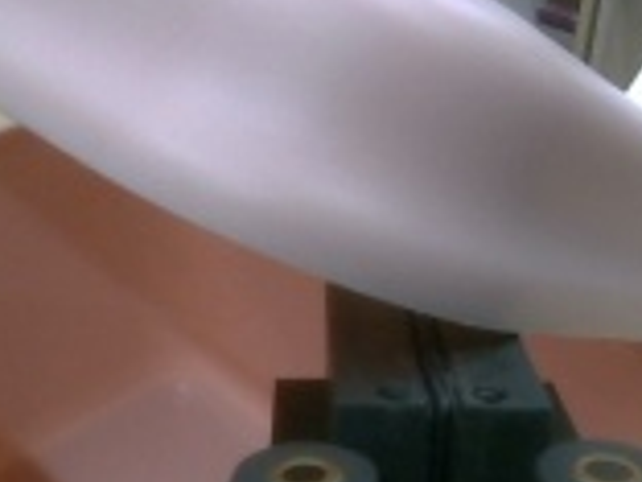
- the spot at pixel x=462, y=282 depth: 8.2 centimetres
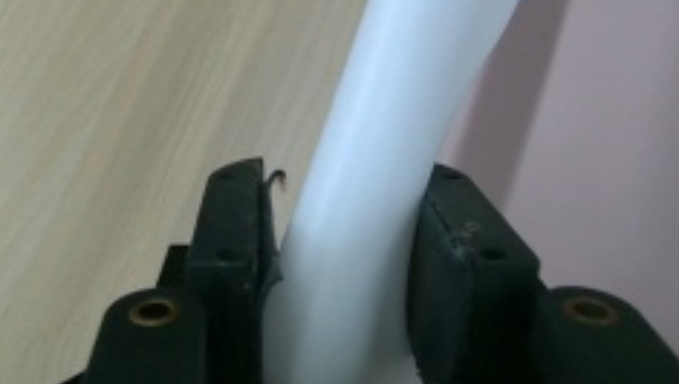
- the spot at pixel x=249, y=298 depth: 7.9 centimetres
